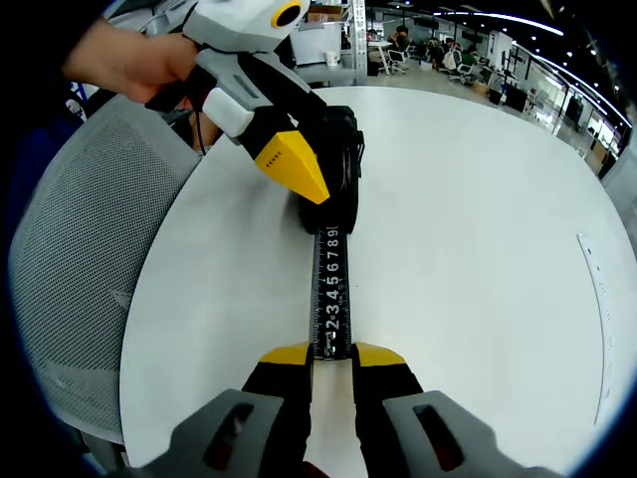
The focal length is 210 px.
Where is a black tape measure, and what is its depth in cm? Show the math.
Pixel: (330, 283)
Opposite edges: (312, 293), (348, 293)
Apparent size = 348 - 312 = 36 px
Physical size ≈ 2.3 cm
Depth = focal length · physical size / apparent size = 210 · 2.3 / 36 = 13.4 cm
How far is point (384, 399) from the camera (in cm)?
5.9
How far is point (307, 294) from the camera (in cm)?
14.9
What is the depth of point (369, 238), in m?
0.168
